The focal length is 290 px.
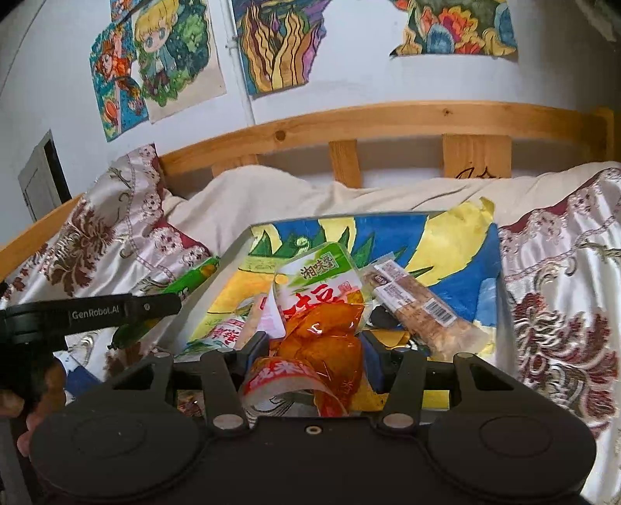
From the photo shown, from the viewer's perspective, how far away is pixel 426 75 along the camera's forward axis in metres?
0.393

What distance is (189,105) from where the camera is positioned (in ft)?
1.829

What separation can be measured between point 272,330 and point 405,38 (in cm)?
51.4

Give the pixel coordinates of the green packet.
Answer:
[190, 278]

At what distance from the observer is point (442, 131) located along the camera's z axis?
0.384 m

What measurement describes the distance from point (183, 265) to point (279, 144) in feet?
0.882

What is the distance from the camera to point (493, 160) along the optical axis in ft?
1.239

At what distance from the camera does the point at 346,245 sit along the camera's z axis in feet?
1.271

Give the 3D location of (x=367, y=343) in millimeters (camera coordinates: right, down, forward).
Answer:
(22, 31, 116)

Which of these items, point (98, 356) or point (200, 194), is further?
point (200, 194)

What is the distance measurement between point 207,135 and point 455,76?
21.11 inches

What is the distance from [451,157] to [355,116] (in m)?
0.168

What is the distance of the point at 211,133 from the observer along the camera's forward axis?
585 mm

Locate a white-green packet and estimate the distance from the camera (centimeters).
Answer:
[228,329], 27.6 centimeters

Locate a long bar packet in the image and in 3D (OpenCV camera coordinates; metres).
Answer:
(415,307), at (0.089, 0.034, 0.240)

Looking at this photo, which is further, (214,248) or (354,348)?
(214,248)

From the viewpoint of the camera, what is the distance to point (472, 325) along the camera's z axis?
208 mm

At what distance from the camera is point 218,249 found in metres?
0.464

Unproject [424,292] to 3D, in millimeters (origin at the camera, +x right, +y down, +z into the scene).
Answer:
(100, 22, 248)

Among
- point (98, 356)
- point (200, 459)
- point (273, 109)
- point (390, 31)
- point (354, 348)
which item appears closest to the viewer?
point (200, 459)
